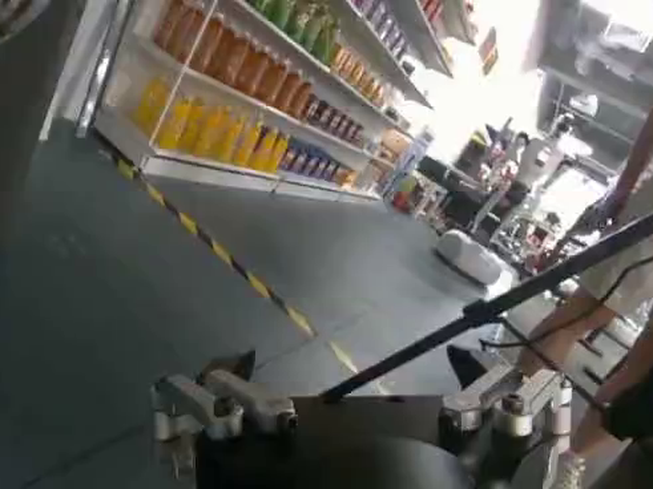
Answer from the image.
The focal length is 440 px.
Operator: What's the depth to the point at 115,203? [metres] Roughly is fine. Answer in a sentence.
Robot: It's roughly 1.4 m from the lens.
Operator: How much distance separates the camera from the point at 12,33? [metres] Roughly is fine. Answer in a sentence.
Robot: It's 0.7 m away.
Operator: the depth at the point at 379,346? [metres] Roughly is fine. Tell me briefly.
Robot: Around 1.5 m.
